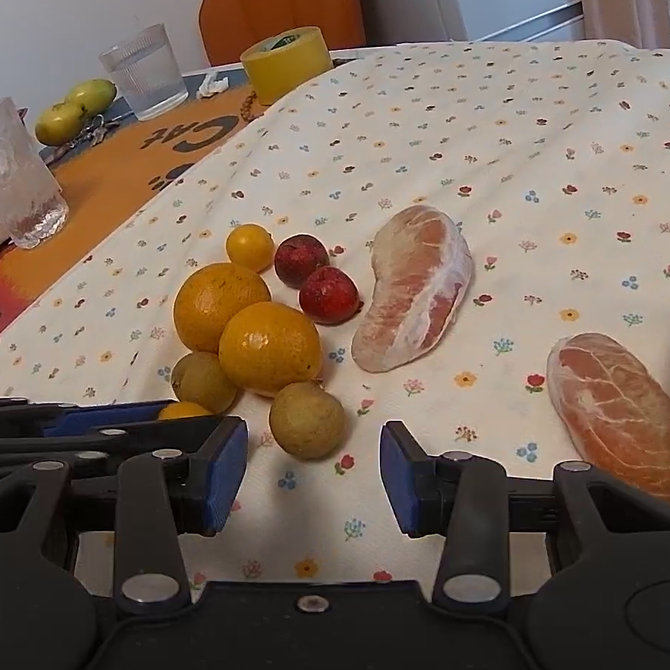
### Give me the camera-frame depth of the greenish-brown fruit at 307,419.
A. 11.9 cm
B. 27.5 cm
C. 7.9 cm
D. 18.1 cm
D. 18.1 cm

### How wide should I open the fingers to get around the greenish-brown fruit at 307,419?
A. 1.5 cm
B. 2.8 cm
B. 2.8 cm

